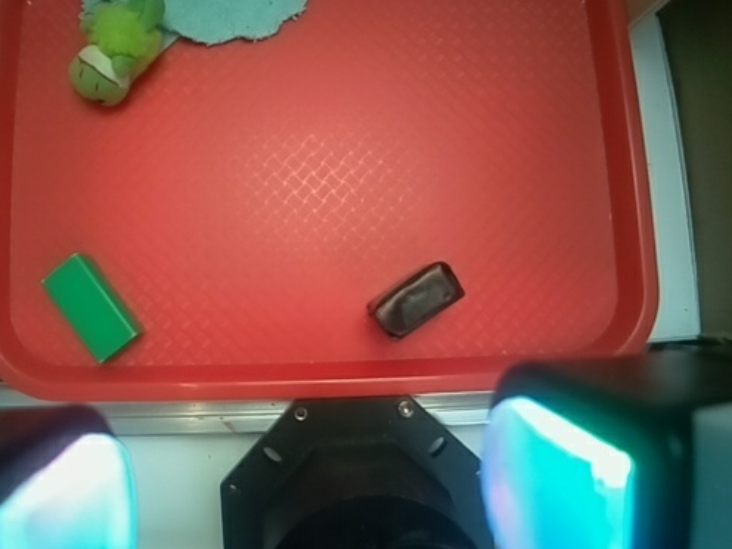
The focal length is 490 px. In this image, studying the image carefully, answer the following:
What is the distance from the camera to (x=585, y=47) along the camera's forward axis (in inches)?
12.96

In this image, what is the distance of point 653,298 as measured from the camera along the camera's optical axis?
30.6 cm

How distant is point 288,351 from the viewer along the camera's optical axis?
29.2 centimetres

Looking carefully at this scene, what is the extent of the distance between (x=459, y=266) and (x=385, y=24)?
164 mm

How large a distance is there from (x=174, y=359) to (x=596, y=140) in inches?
11.92

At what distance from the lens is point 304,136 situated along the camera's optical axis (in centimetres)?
30.1

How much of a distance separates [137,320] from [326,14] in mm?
230

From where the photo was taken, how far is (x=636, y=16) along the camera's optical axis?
31.8 centimetres

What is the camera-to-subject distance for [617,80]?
318 millimetres

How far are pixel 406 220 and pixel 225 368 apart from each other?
14.2cm

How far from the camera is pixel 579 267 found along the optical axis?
31.8 centimetres

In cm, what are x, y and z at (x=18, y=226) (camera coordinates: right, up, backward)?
(-21.9, 3.0, -28.0)

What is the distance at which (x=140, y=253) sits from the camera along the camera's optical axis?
286mm

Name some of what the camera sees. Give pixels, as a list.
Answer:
- round black mount (360,505)

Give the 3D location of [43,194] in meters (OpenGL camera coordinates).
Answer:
(-0.203, 0.051, -0.283)
